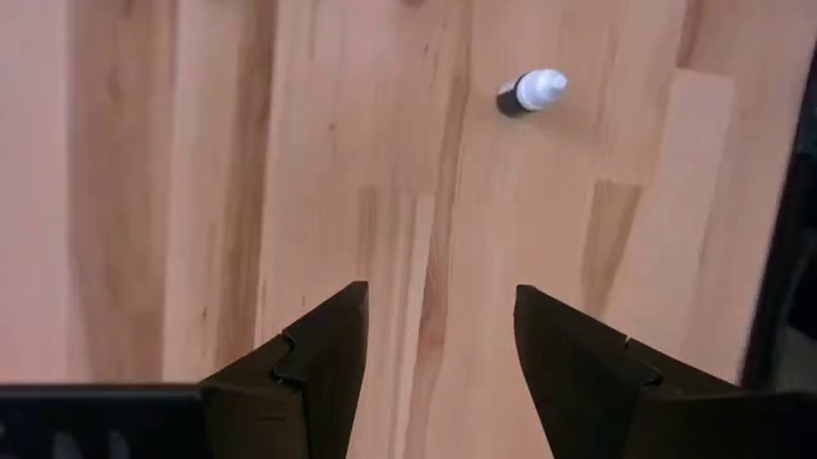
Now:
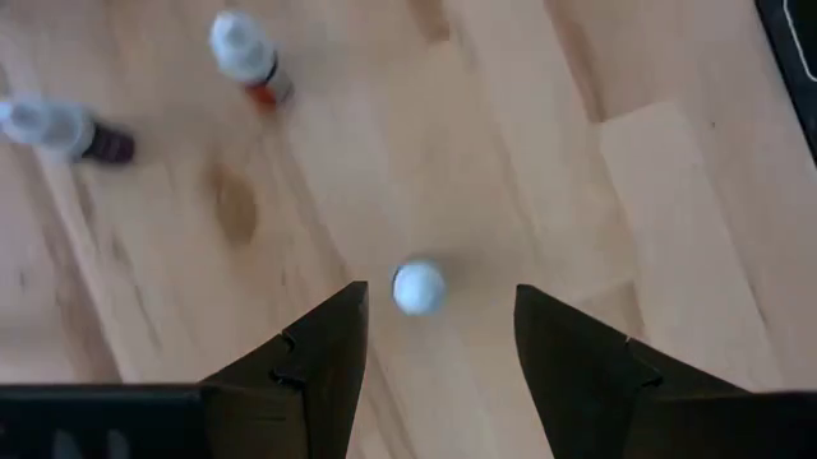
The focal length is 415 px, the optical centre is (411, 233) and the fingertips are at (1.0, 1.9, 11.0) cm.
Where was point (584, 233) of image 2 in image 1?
[630, 136]
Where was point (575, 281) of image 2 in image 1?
[608, 162]
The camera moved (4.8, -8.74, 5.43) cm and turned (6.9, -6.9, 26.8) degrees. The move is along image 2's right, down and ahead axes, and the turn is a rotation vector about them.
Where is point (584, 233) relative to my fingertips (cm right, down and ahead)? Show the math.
Match in image 1: (630, 136)
Lens distortion: small
Corrected for the turn = (630, 136) rotated by (-6.9, 6.9, -26.8) degrees = (627, 80)
Parallax in y = 80 - 233 = -153 px
Pixels from centre = 80 - 233 = -153 px
Depth = (focal length · move down - pixels from centre · move ahead) / parallax = (415 · (-8.74) - (-153) · 5.43) / (-153) = (-3627.1 - (-830.79)) / (-153) = -2796.31 / (-153) = 18.3 cm
Right of the camera = (x - centre x) · depth / focal length = (584 - 411) · 18.3 / 415 = 7.6 cm
Down from the camera = (y - centre y) · depth / focal length = (233 - 233) · 18.3 / 415 = 0.0 cm
Offset = (right, down, depth) - fingertips = (7.6, 0.0, 18.3) - (1.0, 1.9, 11.0) = (6.6, -1.9, 7.3) cm
Between the fingers? no
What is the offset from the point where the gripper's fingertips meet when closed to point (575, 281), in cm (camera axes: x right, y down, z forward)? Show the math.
Match in image 1: (608, 162)
Lens distortion: small
Corrected for the turn = (608, 162) rotated by (-6.9, 6.9, -26.8) degrees = (620, 113)
Parallax in y = 113 - 281 = -168 px
Pixels from centre = 113 - 233 = -120 px
Depth = (focal length · move down - pixels from centre · move ahead) / parallax = (415 · (-8.74) - (-120) · 5.43) / (-168) = (-3627.1 - (-651.6)) / (-168) = -2975.5 / (-168) = 17.7 cm
Right of the camera = (x - centre x) · depth / focal length = (575 - 411) · 17.7 / 415 = 7.0 cm
Down from the camera = (y - centre y) · depth / focal length = (281 - 233) · 17.7 / 415 = 2.0 cm
Offset = (right, down, depth) - fingertips = (7.0, 2.0, 17.7) - (1.0, 1.9, 11.0) = (6.0, 0.1, 6.7) cm
Between the fingers? no
